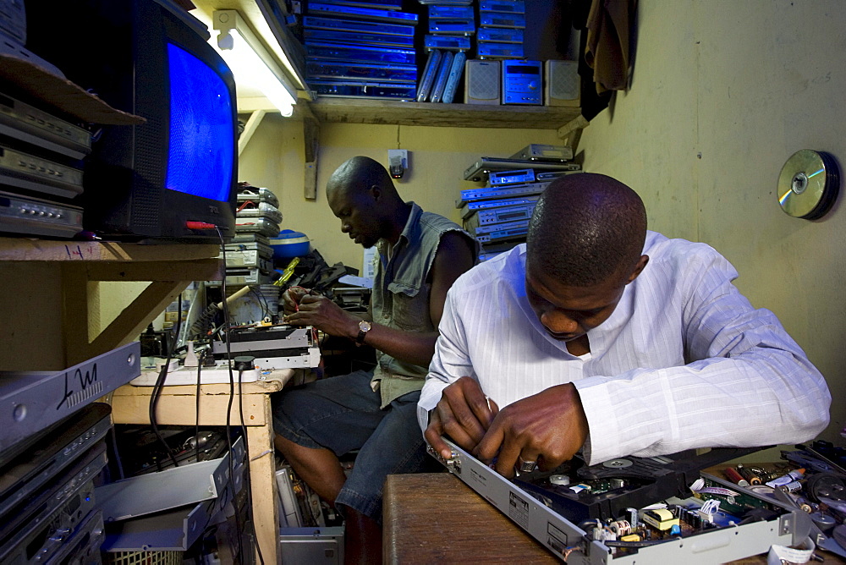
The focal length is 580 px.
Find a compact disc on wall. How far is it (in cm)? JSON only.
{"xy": [809, 184], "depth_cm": 107.9}
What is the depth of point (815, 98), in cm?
110.6
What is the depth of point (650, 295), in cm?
90.7
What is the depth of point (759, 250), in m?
1.241
